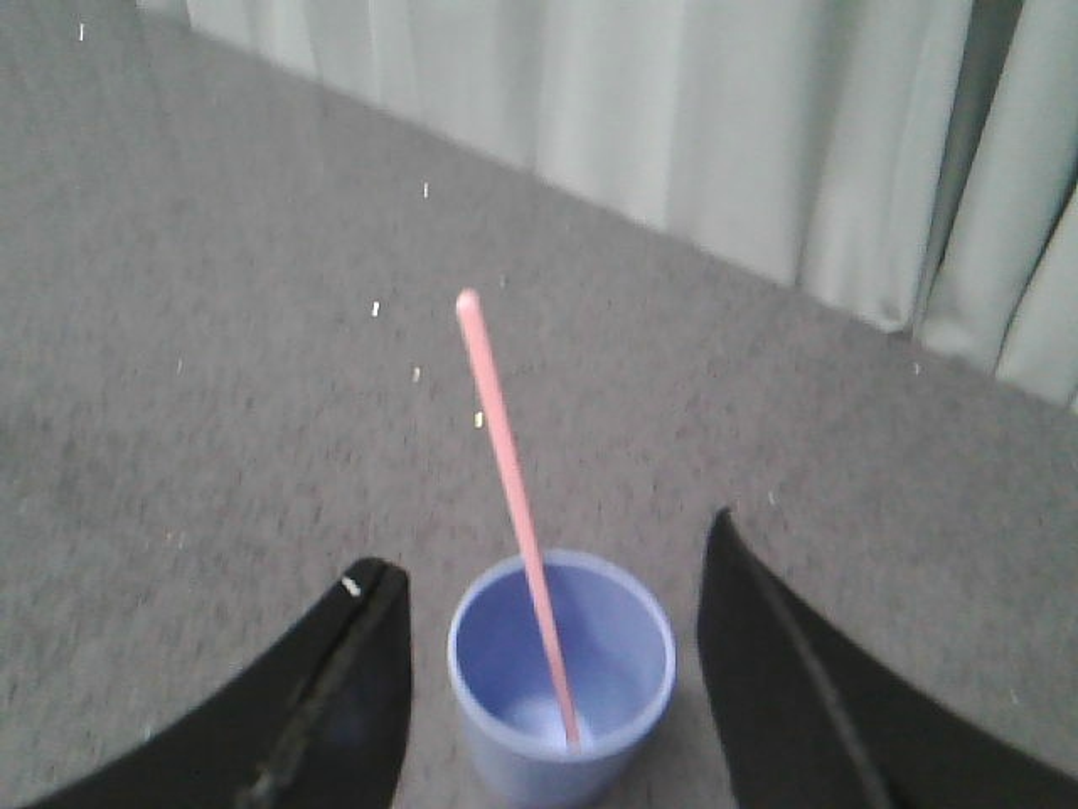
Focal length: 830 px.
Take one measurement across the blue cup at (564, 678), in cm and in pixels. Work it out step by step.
Real size ≈ 7.4 cm
Edge pixels: (457, 697), (674, 659)
Apparent size = sqrt((674 - 457)^2 + (697 - 659)^2) = 220 px
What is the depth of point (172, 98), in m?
0.779
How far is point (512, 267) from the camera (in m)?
0.624
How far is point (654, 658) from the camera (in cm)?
29.7
